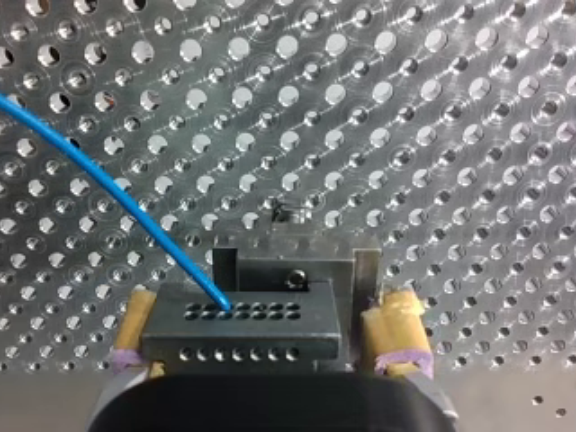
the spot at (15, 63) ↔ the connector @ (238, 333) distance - 0.185 m
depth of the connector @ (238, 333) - 0.110 m
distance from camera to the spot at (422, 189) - 0.258 m
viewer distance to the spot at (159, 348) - 0.114 m
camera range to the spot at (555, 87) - 0.237 m
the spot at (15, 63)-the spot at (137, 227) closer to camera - The spot at (15, 63)
